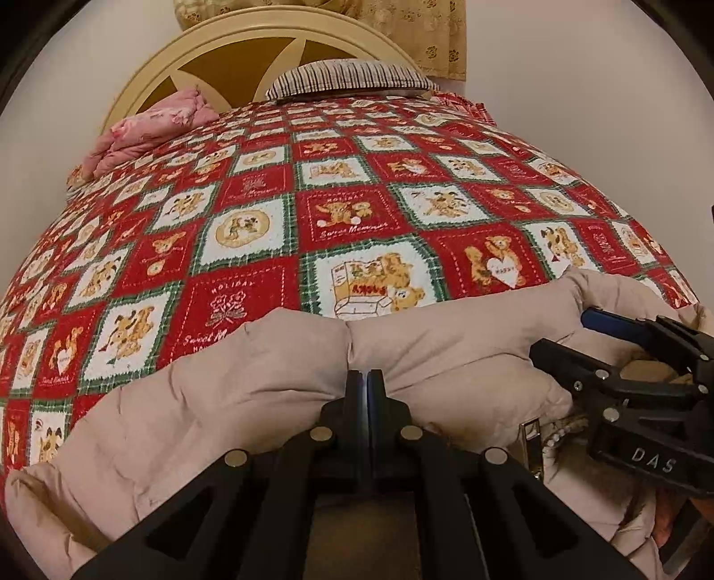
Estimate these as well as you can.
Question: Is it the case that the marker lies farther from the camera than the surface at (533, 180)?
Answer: I don't see the marker anywhere in the frame.

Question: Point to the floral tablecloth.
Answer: I don't see a floral tablecloth.

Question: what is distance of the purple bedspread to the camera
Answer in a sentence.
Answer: I can't tell, because I don't see any purple bedspread.

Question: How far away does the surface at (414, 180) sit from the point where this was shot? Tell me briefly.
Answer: 0.285 m from the camera.

